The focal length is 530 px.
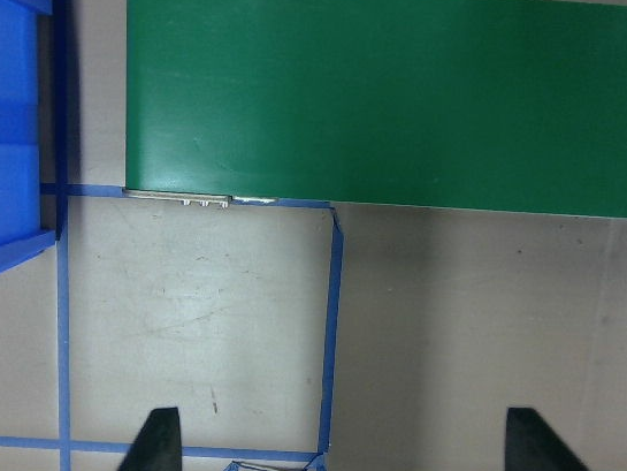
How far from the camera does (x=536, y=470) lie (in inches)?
5.02

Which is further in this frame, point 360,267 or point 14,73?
point 360,267

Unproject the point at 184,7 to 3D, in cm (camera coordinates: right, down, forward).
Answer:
(-9.0, -15.9, 36.8)

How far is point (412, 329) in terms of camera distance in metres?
0.48

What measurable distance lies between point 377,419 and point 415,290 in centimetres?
12.7

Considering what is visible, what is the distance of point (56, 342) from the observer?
1.576ft

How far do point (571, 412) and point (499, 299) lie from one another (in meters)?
0.13

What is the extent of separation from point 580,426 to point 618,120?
28.9 cm

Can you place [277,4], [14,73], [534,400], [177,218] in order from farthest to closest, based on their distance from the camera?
[534,400] → [177,218] → [14,73] → [277,4]

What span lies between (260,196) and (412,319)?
0.19 meters

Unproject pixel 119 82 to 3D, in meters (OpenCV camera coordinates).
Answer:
(-0.162, -0.128, 0.442)

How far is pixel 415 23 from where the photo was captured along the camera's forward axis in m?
0.37

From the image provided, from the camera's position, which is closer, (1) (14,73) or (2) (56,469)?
(1) (14,73)

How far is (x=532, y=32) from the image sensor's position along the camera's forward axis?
1.233ft

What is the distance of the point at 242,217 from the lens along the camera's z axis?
46.4cm

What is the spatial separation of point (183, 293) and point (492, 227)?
279mm

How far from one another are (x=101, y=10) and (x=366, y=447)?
0.45 metres

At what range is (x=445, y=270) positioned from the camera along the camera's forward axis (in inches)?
18.74

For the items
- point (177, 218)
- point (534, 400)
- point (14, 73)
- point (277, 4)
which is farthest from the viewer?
point (534, 400)

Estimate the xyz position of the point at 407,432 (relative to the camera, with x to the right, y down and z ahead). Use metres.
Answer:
(0.088, 0.184, 0.502)

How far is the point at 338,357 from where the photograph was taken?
19.21 inches

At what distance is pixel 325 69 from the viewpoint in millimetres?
378

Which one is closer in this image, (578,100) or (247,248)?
(578,100)
